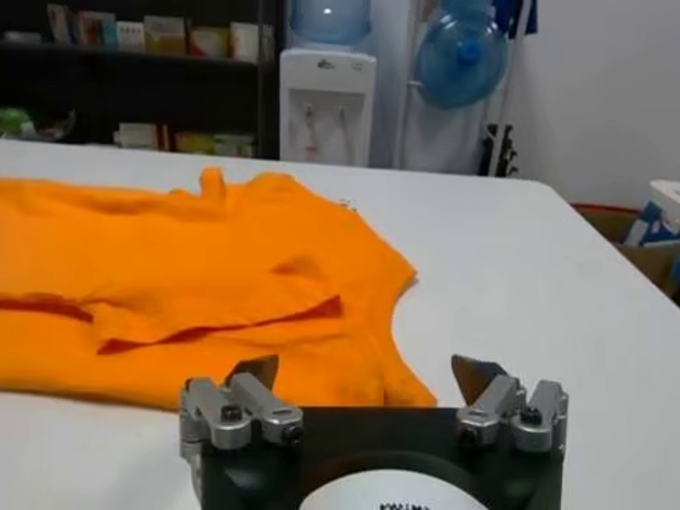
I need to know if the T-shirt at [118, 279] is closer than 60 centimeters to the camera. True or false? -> true
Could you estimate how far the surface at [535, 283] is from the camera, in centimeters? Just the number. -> 38.4
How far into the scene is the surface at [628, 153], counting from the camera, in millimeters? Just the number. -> 1833
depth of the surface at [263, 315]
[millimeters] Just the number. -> 316
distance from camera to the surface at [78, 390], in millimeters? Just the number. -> 246
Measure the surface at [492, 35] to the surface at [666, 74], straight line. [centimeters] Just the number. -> 86.5
